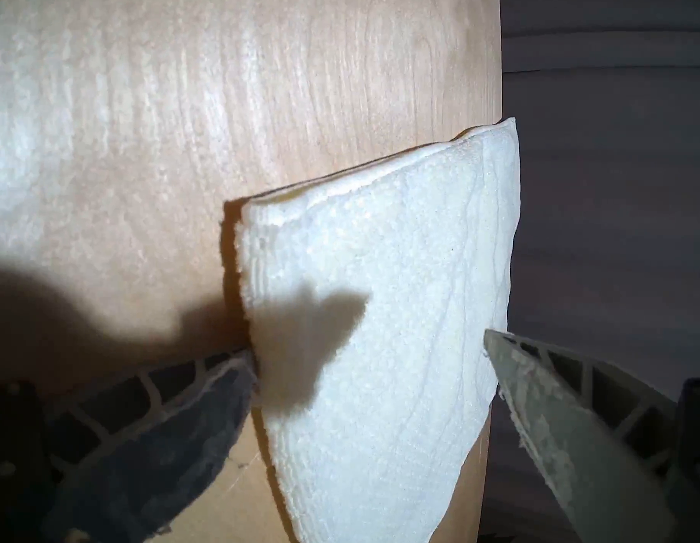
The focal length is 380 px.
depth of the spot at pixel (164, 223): 0.09 m
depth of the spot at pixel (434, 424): 0.25 m
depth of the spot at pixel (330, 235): 0.12 m
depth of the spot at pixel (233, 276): 0.11 m
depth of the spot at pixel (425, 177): 0.18 m
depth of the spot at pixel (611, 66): 0.64 m
